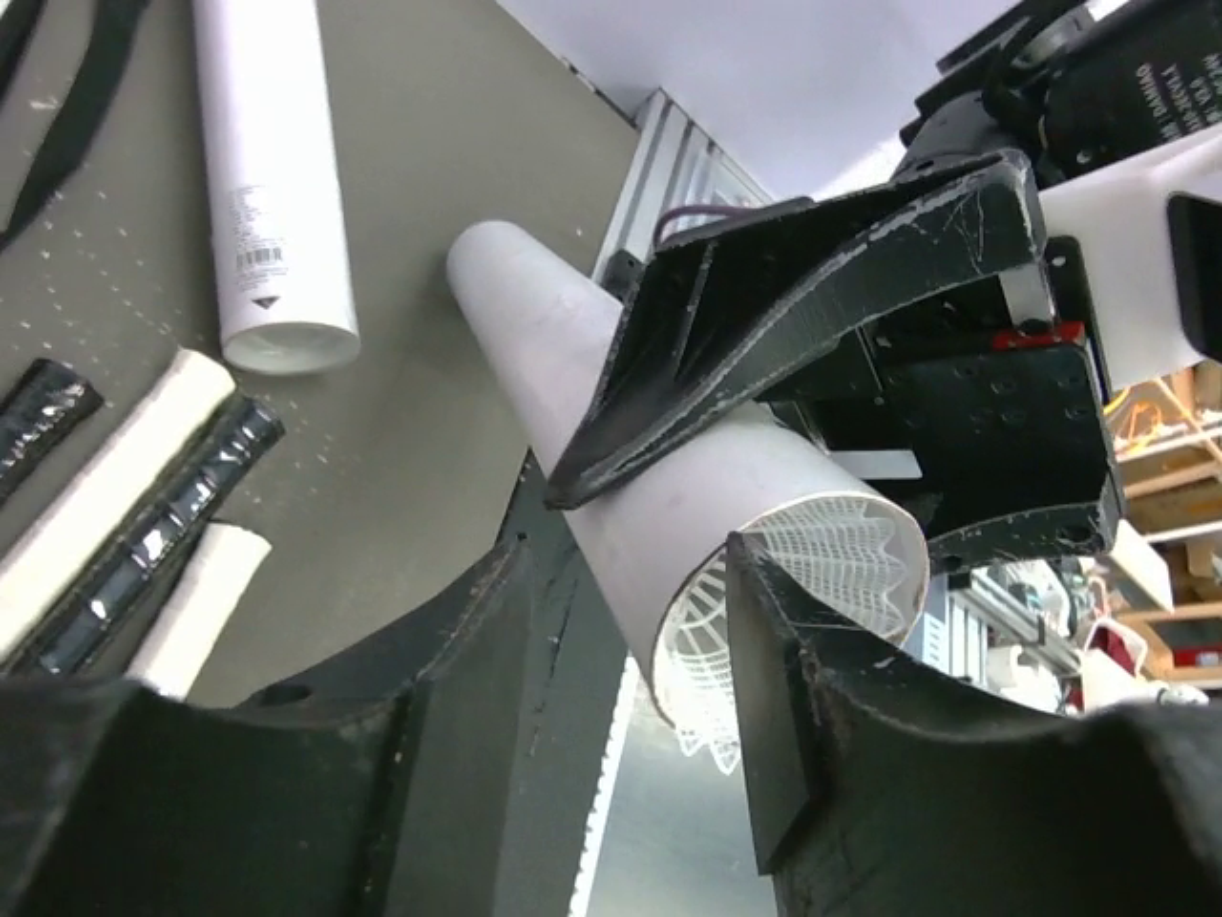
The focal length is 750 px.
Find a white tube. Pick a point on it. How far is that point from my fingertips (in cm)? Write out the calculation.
Where the fingertips would meet: at (625, 556), depth ≈ 14.9 cm
White tube: at (273, 180), depth ≈ 36.7 cm
Forward = object depth - fingertip depth = 36.7 - 14.9 = 21.8 cm
Right of the fingertips ≈ -17.3 cm
Down from the fingertips ≈ -15.8 cm
Total distance = √(forward² + right² + down²) = √(21.8² + (-17.3)² + (-15.8)²) = 32.0 cm
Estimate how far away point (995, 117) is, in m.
0.233
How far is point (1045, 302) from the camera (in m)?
0.174
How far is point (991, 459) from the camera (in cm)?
20.1
